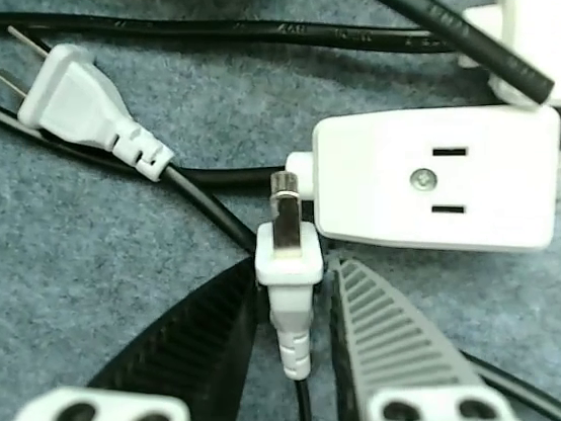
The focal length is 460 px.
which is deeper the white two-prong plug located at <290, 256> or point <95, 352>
Point <95, 352>

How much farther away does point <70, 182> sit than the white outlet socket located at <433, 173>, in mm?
40 mm

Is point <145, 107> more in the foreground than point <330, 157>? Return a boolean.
False

